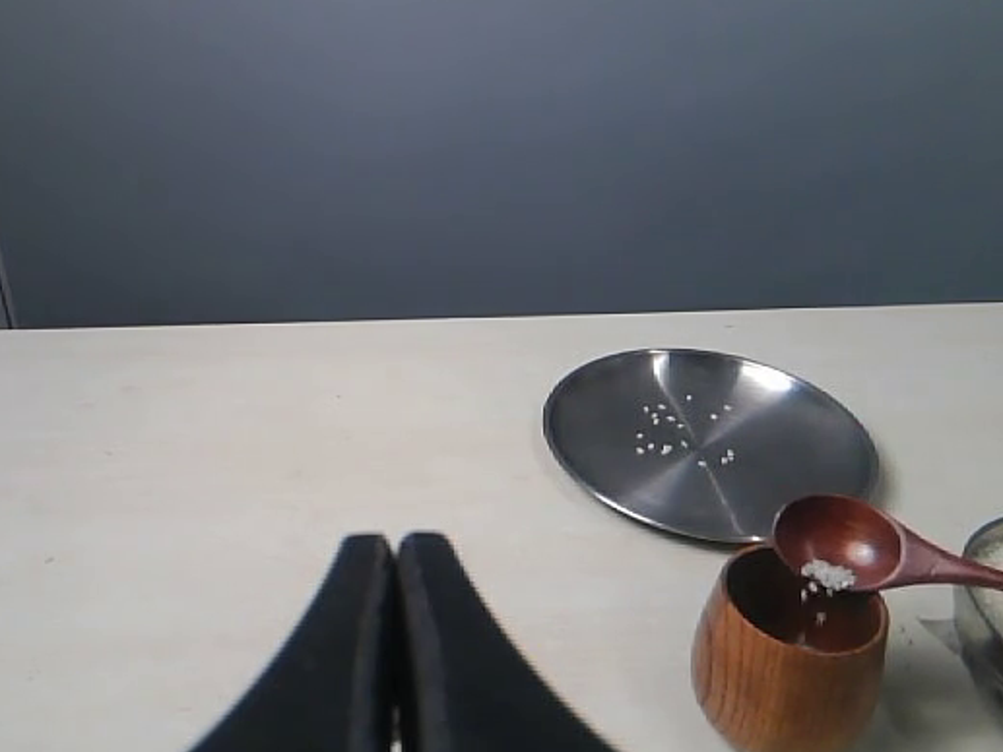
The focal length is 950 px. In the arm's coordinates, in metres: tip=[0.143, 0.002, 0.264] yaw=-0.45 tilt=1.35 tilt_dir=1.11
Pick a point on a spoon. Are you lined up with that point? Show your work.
Spoon: at (837, 530)
Spot straight below the gripper: below the picture
Error right in the picture: about 0.204 m
Error up in the picture: about 0.230 m
Picture right, in the arm's axes = (cos(yaw), sin(yaw)) = (cos(-0.45), sin(-0.45)) = (0.900, -0.435)
Picture up, in the arm's axes = (-sin(yaw), cos(yaw)) = (0.435, 0.900)
Move = error right * picture right + error up * picture up = 0.204 * (0.900, -0.435) + 0.230 * (0.435, 0.900) = (0.284, 0.118) m
New position = tip + move = (0.143, 0.002) + (0.284, 0.118) = (0.427, 0.120) m
Length of the move = sqrt(0.284^2 + 0.118^2) = 0.308 m
Lined up (within 0.02 m)? 0.308 >= 0.02, so no
